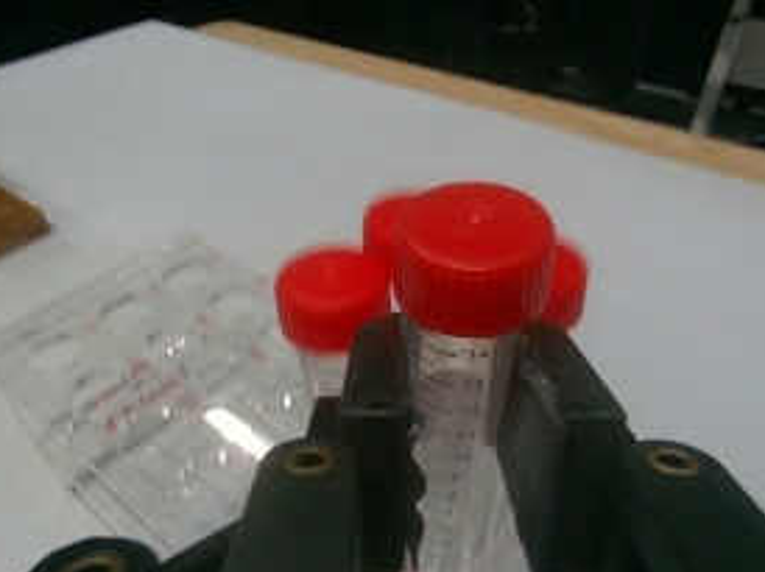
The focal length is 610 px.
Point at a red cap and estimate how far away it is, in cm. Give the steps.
Pixel: (476, 235)
Edge pixels: (397, 248), (550, 270)
Span in pixels = √((550 − 397)² + (270 − 248)²) = 155 px
Real span ≈ 1.9 cm
Depth = focal length × real span / span in pixels = 610 × 1.9 / 155 = 7.5 cm
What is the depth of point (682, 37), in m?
1.903
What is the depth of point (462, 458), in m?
0.093
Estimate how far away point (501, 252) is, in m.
0.074
